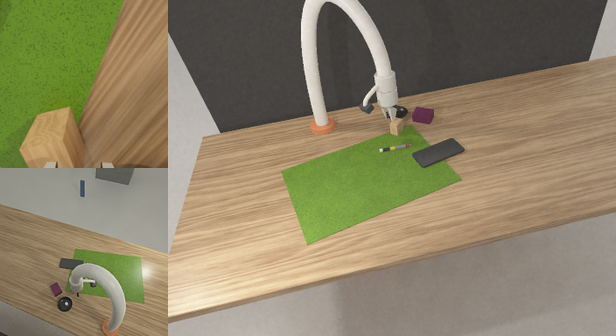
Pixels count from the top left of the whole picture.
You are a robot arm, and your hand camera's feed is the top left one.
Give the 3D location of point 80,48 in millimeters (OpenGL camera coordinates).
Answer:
(-3, 25, -127)

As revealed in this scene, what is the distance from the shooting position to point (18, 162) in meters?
0.168

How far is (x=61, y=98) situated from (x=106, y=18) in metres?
0.068

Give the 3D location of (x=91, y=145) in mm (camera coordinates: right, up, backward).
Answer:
(6, -55, -160)

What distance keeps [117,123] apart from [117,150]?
0.030m

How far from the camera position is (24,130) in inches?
6.06

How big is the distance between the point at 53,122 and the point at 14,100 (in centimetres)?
4.1

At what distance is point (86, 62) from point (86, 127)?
0.058m

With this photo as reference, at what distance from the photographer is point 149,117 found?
0.486ft

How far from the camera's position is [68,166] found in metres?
0.112

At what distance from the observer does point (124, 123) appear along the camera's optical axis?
151 mm

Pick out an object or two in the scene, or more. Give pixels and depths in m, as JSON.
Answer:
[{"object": "block", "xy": [55, 146], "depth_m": 0.106}]

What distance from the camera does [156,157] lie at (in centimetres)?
16.3

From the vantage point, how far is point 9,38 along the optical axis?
126 mm

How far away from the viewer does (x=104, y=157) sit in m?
0.165
